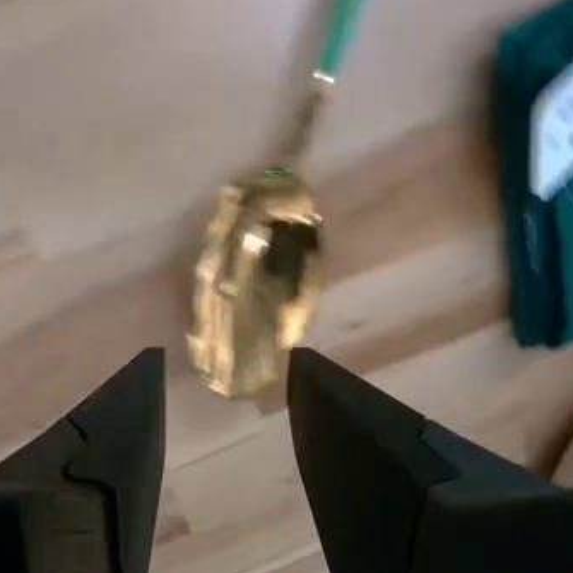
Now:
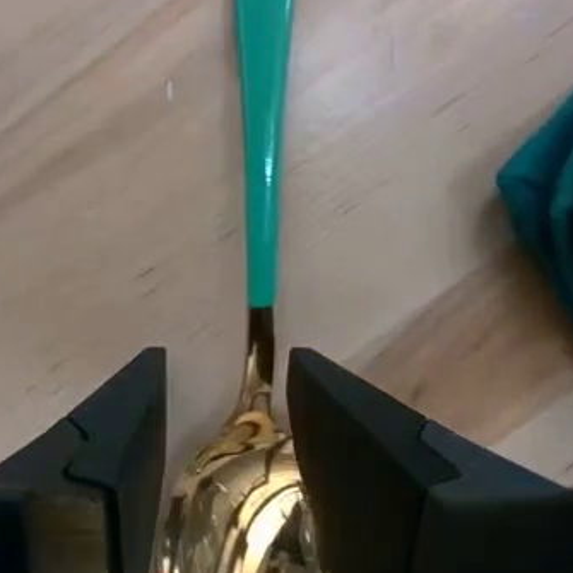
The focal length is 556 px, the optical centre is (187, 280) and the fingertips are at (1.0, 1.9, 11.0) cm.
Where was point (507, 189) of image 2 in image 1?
[503, 47]
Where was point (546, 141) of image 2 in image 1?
[537, 18]
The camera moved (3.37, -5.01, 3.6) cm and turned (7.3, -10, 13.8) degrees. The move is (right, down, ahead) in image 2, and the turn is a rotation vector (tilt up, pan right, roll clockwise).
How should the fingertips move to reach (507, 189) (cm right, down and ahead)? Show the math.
In image 1: (503, 47)
Lens distortion: small
Corrected for the turn = (503, 47) rotated by (-7.3, 10, -13.8) degrees = (559, 22)
Parallax in y = 22 - 189 = -167 px
Pixels from centre = 22 - 280 = -258 px
Depth = (focal length * move down - pixels from centre * move ahead) / parallax = (556 * (-5.01) - (-258) * 3.6) / (-167) = (-2785.56 - (-928.8)) / (-167) = -1856.76 / (-167) = 11.1 cm
Right of the camera = (x - centre x) * depth / focal length = (507 - 187) * 11.1 / 556 = 6.4 cm
Down from the camera = (y - centre y) * depth / focal length = (189 - 280) * 11.1 / 556 = -1.8 cm
Offset = (right, down, depth) - fingertips = (6.4, -1.8, 11.1) - (1.0, 1.9, 11.0) = (5.4, -3.7, 0.1) cm
Between the fingers? no
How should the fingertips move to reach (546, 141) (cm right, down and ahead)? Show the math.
In image 1: (537, 18)
Lens distortion: small
Corrected for the turn = (537, 18) rotated by (-7.3, 10, -13.8) degrees = (587, -17)
Parallax in y = -17 - 141 = -158 px
Pixels from centre = -17 - 280 = -297 px
Depth = (focal length * move down - pixels from centre * move ahead) / parallax = (556 * (-5.01) - (-297) * 3.6) / (-158) = (-2785.56 - (-1069.2)) / (-158) = -1716.36 / (-158) = 10.9 cm
Right of the camera = (x - centre x) * depth / focal length = (546 - 187) * 10.9 / 556 = 7.0 cm
Down from the camera = (y - centre y) * depth / focal length = (141 - 280) * 10.9 / 556 = -2.7 cm
Offset = (right, down, depth) - fingertips = (7.0, -2.7, 10.9) - (1.0, 1.9, 11.0) = (6.0, -4.6, -0.1) cm
Between the fingers? no
